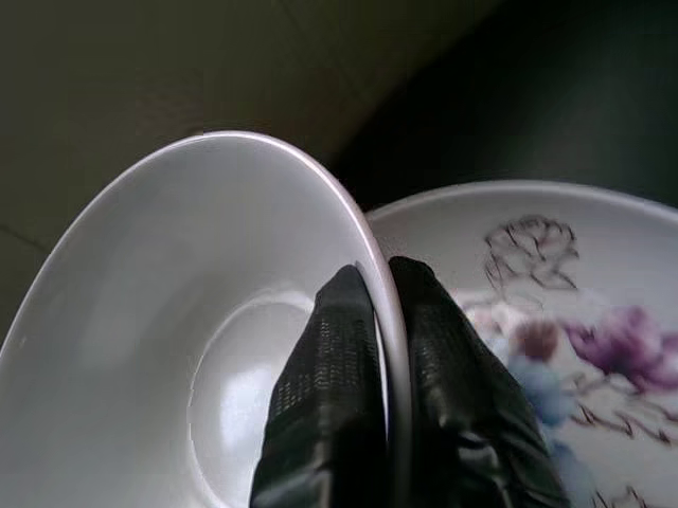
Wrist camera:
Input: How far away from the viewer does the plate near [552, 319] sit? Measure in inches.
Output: Approximately 5.5 in
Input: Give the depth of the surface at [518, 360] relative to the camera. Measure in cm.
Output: Approximately 13.8 cm
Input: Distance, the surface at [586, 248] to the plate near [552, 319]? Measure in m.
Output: Approximately 0.026 m
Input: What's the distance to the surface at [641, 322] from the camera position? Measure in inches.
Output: Approximately 5.0 in
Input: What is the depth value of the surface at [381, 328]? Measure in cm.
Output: Approximately 7.1 cm
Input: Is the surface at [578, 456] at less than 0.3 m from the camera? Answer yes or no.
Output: Yes
